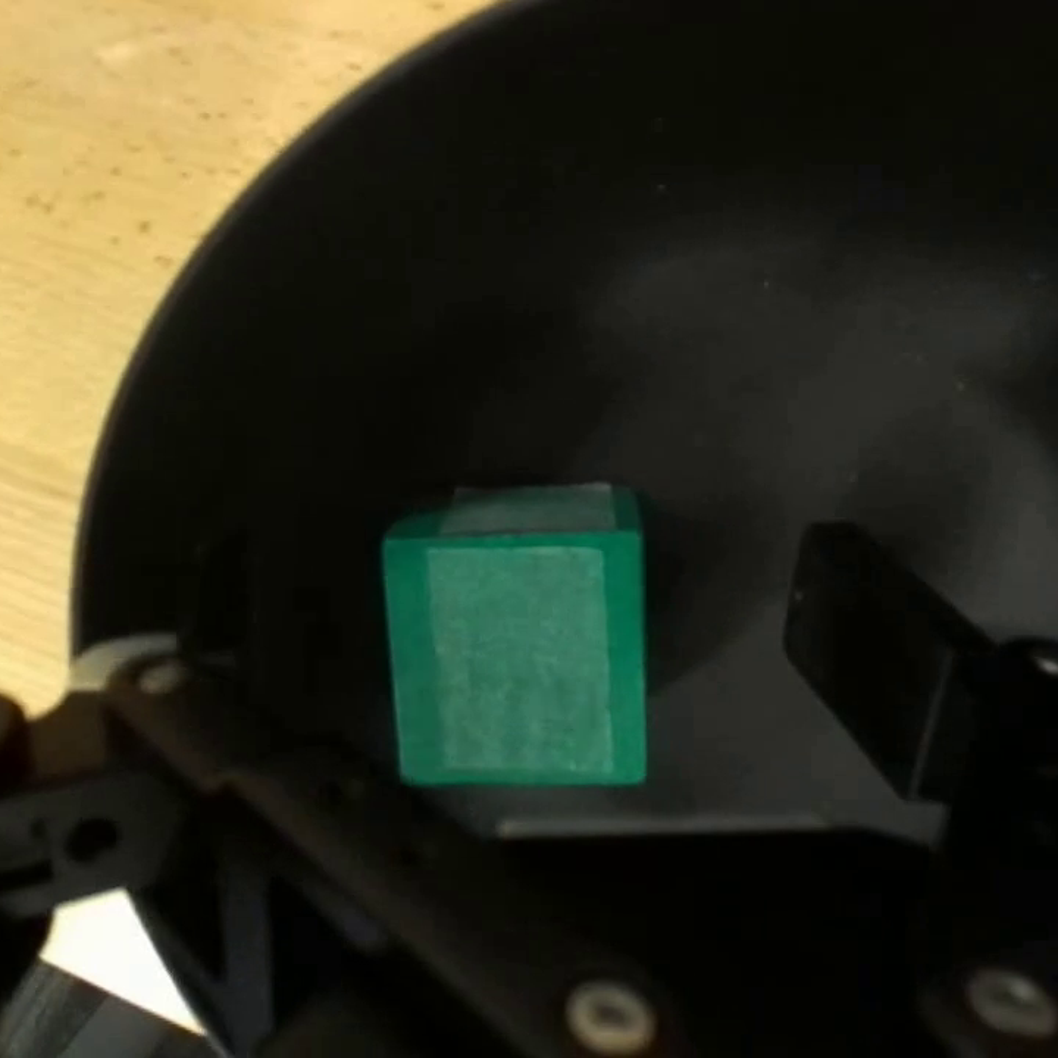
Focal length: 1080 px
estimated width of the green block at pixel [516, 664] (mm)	37
